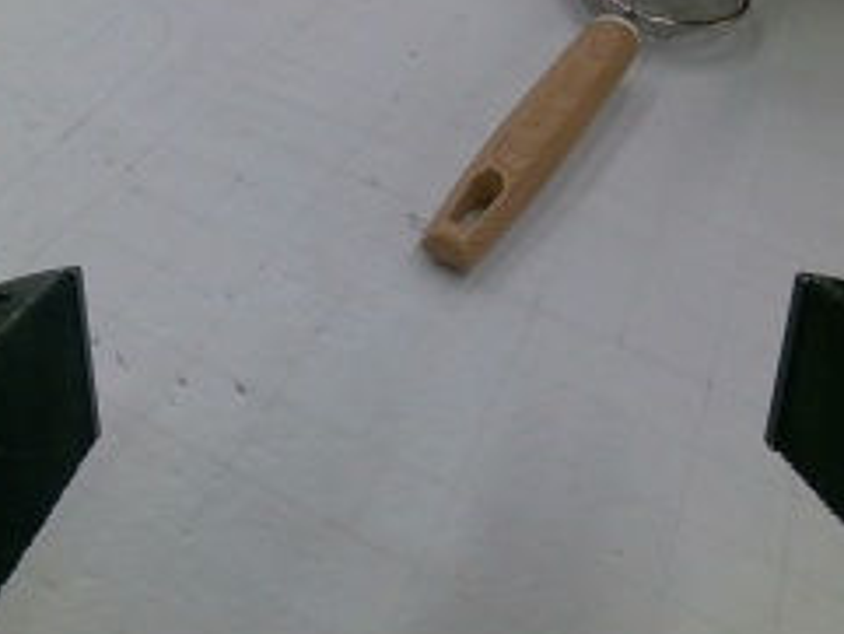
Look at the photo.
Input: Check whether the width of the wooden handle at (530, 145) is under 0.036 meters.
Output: Yes.
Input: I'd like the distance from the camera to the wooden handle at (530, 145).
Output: Close to 22.8 centimeters.
